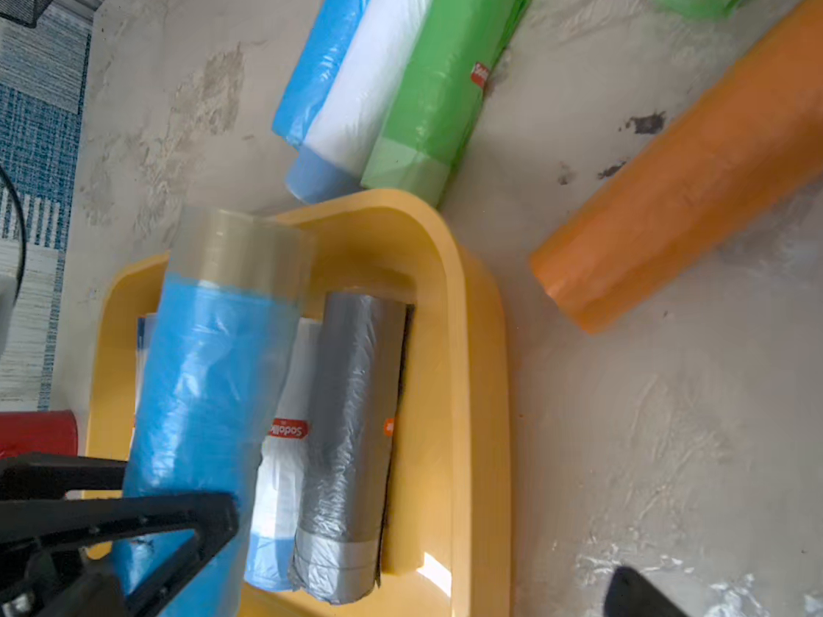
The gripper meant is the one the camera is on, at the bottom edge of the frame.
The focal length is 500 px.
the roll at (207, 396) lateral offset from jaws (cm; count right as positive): -5.8
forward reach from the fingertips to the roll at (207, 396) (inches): 3.5
